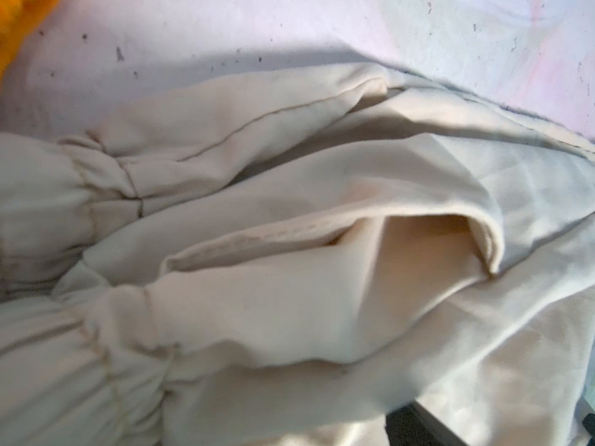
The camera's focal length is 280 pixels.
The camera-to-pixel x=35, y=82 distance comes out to 2.6 in.
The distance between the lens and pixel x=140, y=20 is 3.2 in.
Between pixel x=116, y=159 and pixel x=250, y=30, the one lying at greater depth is pixel x=250, y=30.
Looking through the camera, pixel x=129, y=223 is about 3.0 in away.
